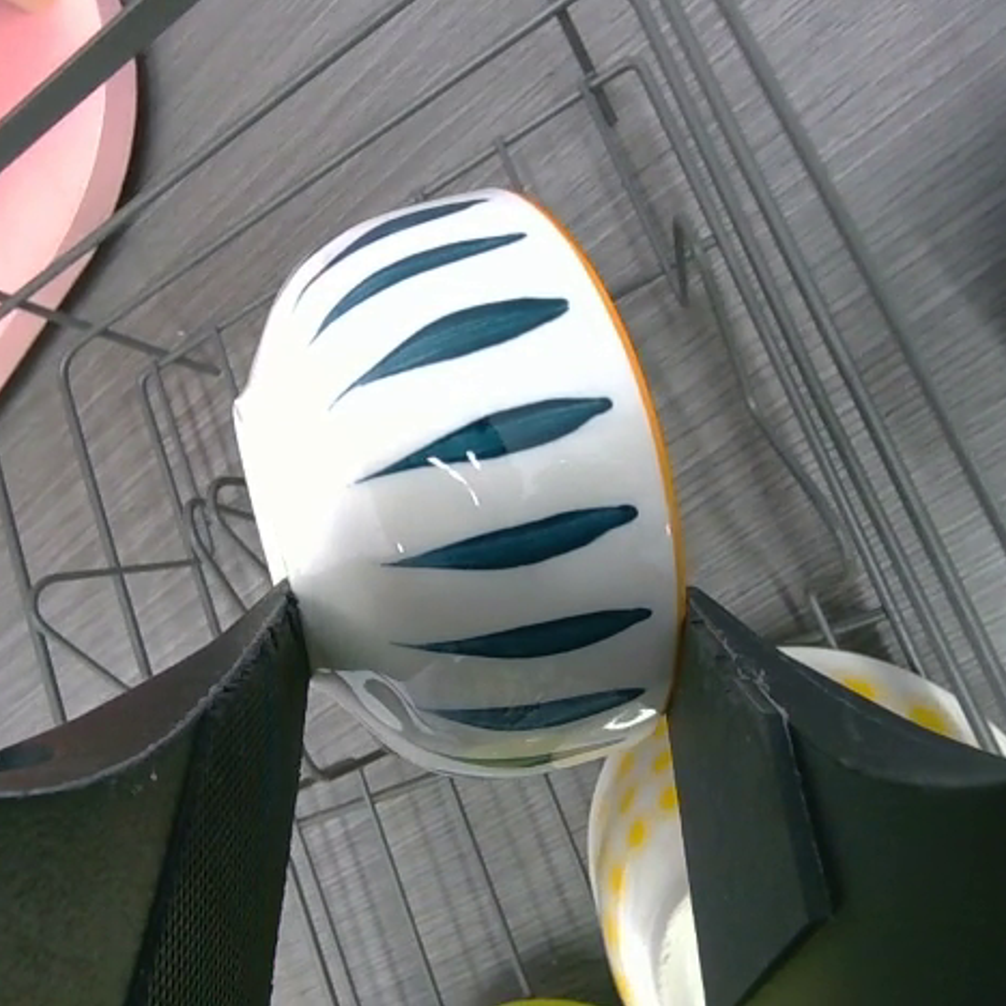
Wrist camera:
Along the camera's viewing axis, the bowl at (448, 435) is 11.7 centimetres out.
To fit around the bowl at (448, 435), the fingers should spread 6.5 centimetres.
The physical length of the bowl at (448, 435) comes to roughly 9.3 centimetres.
